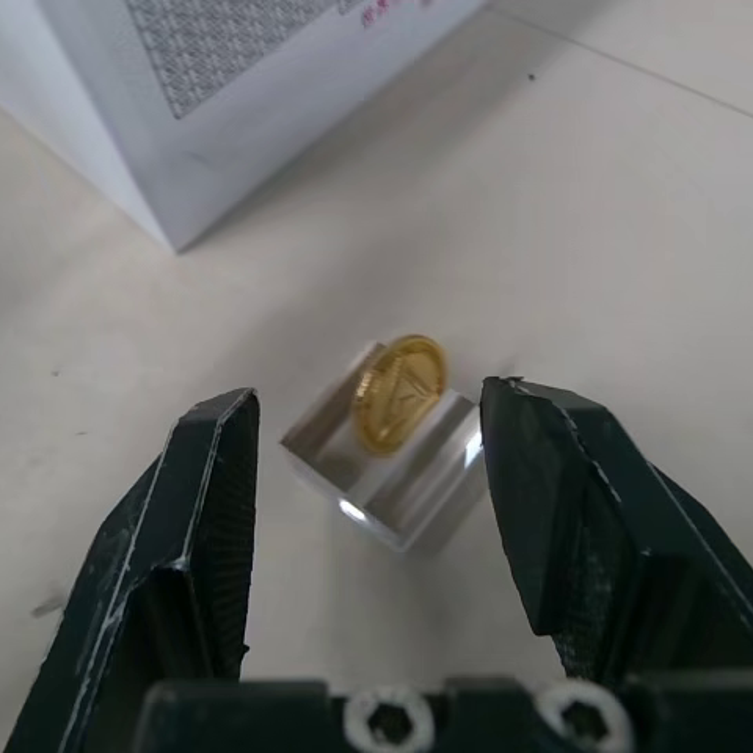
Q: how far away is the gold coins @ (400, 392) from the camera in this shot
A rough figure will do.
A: Along the camera's viewing axis, the gold coins @ (400, 392) is 12 cm out.
